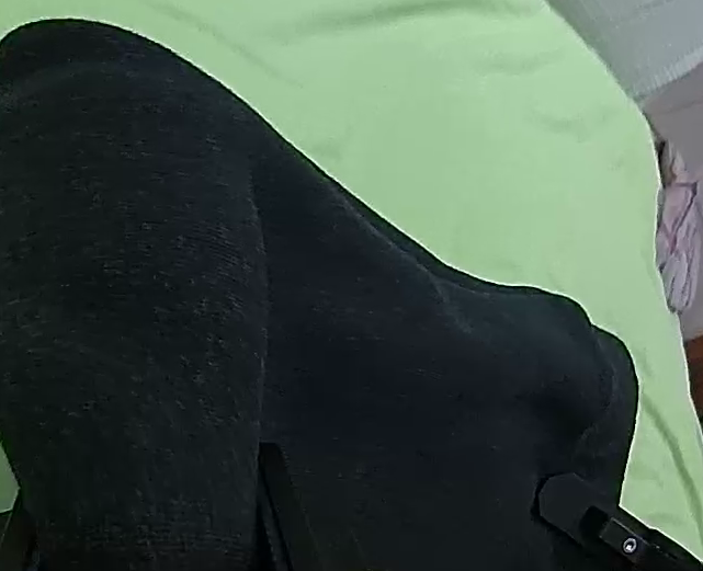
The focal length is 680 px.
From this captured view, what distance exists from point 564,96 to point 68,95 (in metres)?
0.673

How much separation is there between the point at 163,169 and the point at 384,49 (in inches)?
13.84

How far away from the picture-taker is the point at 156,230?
9.2 cm

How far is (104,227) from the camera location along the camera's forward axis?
0.089m

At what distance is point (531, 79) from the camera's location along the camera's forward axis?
621 mm

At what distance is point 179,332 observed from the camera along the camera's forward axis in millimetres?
88

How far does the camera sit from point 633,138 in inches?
34.95

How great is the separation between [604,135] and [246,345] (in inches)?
30.82

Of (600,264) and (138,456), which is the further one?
(600,264)

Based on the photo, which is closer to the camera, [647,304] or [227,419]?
[227,419]

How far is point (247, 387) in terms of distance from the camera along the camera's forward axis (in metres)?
0.096

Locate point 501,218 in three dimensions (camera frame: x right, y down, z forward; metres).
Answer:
(0.110, -0.047, 0.478)

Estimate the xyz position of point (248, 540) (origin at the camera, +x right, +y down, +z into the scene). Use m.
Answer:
(-0.013, 0.035, 0.088)

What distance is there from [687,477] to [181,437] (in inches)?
31.26

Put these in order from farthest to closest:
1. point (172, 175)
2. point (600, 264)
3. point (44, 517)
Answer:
point (600, 264) → point (172, 175) → point (44, 517)

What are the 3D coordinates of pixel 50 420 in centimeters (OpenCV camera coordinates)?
(-3.7, 1.7, 7.7)

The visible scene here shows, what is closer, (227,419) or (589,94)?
(227,419)

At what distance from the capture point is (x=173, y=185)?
0.096 meters

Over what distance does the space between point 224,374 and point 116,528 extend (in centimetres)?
2.7

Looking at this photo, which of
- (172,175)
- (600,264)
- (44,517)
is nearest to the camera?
(44,517)

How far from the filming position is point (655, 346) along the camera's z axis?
0.733 meters

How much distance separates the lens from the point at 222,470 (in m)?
0.087
